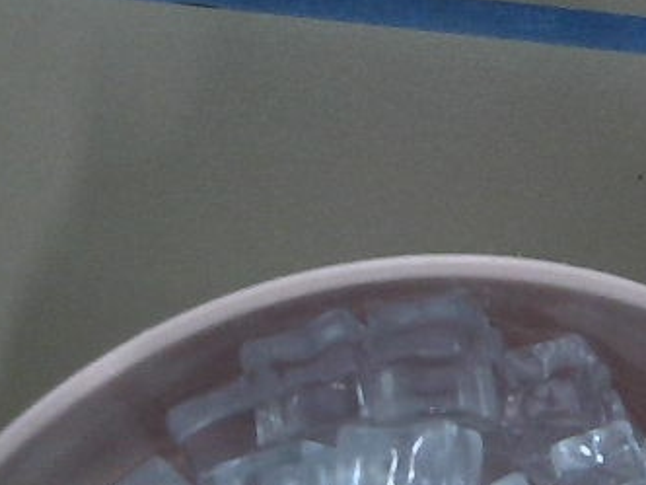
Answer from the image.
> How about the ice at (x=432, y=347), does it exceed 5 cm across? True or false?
False
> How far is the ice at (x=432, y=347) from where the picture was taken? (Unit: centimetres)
17.8 cm
